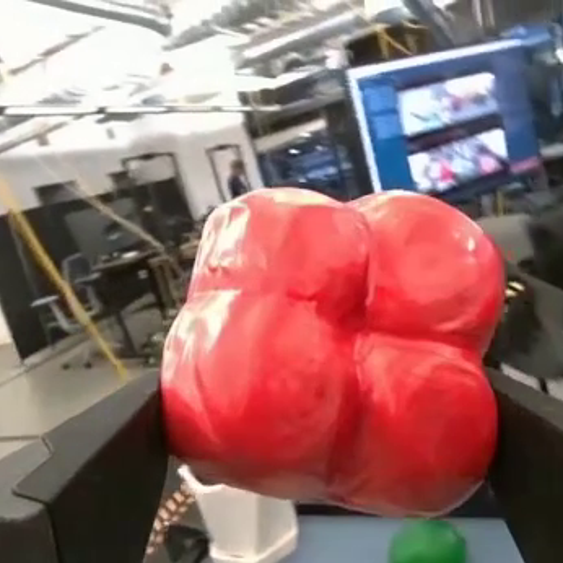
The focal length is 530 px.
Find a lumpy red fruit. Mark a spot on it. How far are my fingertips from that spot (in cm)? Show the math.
Where the fingertips would meet: pixel (326, 390), depth ≈ 11.0 cm
Lumpy red fruit: pixel (329, 397), depth ≈ 8.7 cm
Forward = object depth - fingertip depth = 8.7 - 11.0 = -2.3 cm
Right of the fingertips ≈ -0.2 cm
Down from the fingertips ≈ -0.3 cm
Distance = sqrt(forward^2 + right^2 + down^2) = sqrt((-2.3)^2 + (-0.2)^2 + (-0.3)^2) = 2.3 cm
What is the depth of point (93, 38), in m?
4.94
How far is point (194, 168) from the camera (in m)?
5.61
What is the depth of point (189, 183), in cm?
562.2
